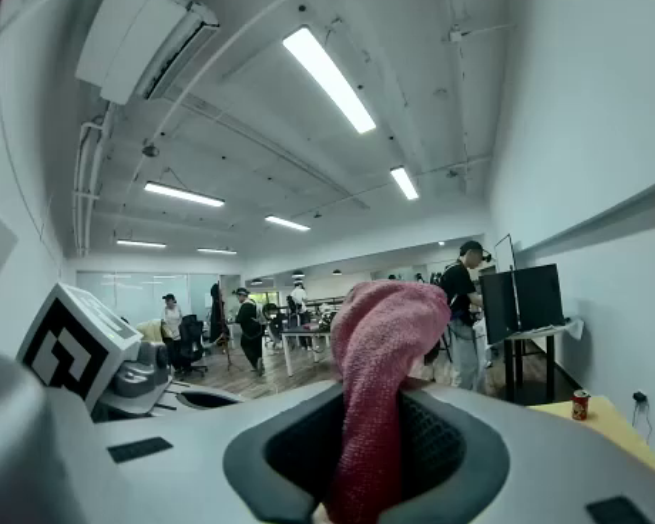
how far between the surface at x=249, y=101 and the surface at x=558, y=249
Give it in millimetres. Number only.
3695
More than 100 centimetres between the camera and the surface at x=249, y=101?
Yes
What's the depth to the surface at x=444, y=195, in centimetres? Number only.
437.5
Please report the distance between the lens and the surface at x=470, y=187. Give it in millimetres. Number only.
3756
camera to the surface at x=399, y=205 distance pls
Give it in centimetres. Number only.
493.5
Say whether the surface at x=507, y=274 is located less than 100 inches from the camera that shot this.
Yes
